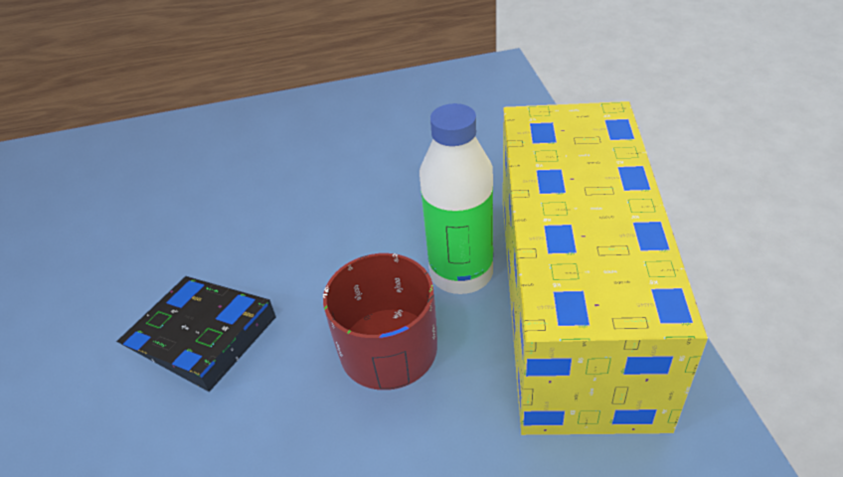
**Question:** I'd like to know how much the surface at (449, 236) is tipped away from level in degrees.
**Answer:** 90

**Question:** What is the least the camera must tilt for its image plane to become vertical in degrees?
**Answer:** 45

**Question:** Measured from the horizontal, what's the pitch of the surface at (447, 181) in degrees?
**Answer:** 67

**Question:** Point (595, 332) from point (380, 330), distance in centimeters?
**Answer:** 18.7

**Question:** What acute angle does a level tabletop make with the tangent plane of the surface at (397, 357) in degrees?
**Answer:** 89

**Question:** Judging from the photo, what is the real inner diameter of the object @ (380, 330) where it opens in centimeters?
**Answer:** 7.0

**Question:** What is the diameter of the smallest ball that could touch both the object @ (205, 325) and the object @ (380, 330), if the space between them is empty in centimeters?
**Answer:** 5.8

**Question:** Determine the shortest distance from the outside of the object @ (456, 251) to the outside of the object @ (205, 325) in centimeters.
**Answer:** 12.5

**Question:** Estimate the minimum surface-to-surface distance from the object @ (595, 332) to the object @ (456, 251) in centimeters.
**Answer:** 1.1

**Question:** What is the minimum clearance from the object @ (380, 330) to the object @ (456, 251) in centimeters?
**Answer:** 3.0

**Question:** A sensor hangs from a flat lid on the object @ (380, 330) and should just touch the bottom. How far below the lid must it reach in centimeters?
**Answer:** 5.9

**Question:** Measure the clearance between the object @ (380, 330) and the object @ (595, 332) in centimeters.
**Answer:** 5.4

